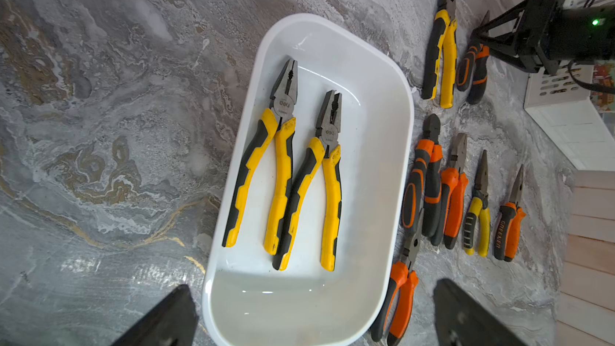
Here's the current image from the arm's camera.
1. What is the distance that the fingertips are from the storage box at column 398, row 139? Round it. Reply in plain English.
The distance separating the storage box from the fingertips is 0.19 m.
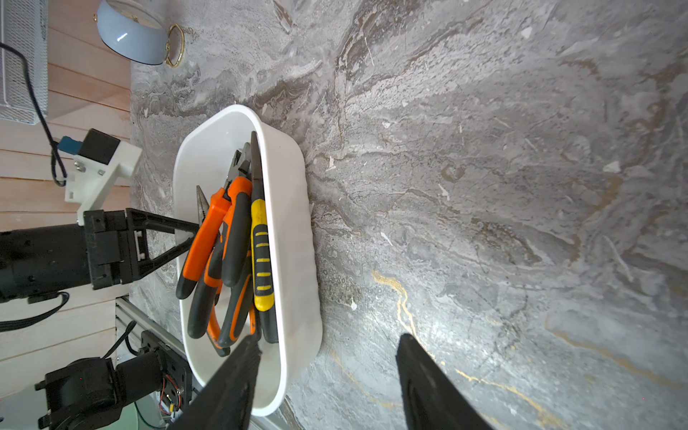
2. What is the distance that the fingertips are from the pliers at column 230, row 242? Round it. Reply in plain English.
The distance separating the pliers at column 230, row 242 from the fingertips is 0.14 m.
